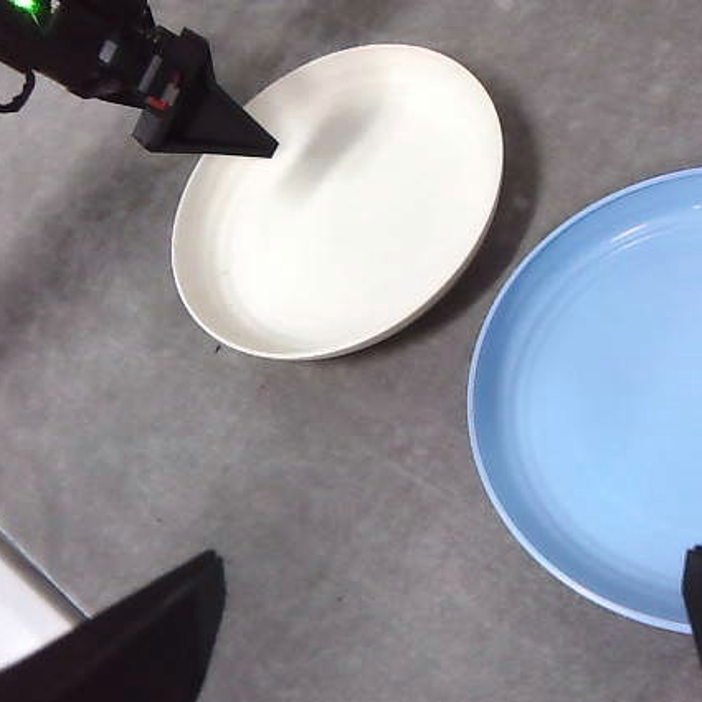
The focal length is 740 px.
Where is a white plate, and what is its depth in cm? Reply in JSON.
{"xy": [314, 248], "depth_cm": 42.6}
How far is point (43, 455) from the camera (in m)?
0.441
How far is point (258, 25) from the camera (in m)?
0.533
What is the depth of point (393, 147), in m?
0.433
